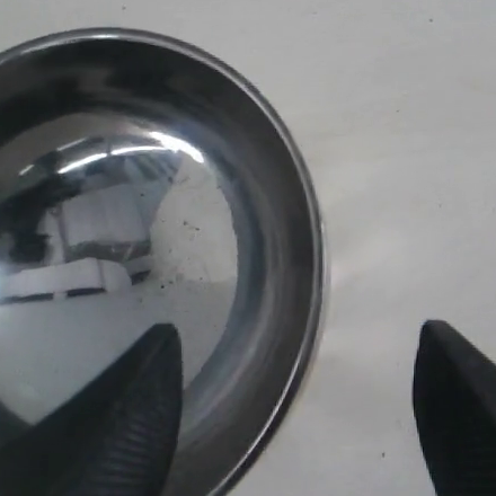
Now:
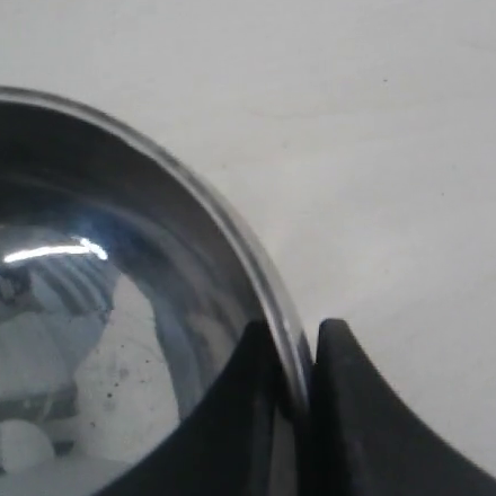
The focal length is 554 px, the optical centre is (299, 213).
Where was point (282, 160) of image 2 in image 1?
[315, 171]
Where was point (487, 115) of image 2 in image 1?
[481, 143]
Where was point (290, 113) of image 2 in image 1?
[323, 133]
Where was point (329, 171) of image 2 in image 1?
[353, 181]
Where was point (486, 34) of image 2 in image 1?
[483, 78]
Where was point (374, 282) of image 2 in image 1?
[385, 271]
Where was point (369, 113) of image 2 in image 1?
[386, 136]
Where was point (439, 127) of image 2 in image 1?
[442, 151]
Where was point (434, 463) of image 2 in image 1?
on the gripper
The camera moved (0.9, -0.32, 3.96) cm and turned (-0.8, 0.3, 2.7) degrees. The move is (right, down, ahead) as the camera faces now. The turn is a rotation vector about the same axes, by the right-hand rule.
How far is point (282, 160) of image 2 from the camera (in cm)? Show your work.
In image 1: (315, 171)
Lens distortion: small
With the camera's turn undone = (315, 171) rotated by (0.8, -0.3, -2.7) degrees = (310, 163)
Parallax in x = 310 - 282 = 28 px
Pixels from centre = 310 - 299 = 11 px
Depth = (focal length · move right - pixels from centre · move ahead) / parallax = (554 · 0.9 - 11 · 3.96) / 28 = (498.6 - 43.56) / 28 = 455.04 / 28 = 16.3 cm
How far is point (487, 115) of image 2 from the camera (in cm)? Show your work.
In image 1: (481, 143)
Lens distortion: small
With the camera's turn undone = (481, 143) rotated by (0.8, -0.3, -2.7) degrees = (474, 127)
Parallax in x = 474 - 487 = -13 px
Pixels from centre = 474 - 299 = 175 px
Depth = (focal length · move right - pixels from centre · move ahead) / parallax = (554 · 0.9 - 175 · 3.96) / (-13) = (498.6 - 693) / (-13) = -194.4 / (-13) = 15.0 cm
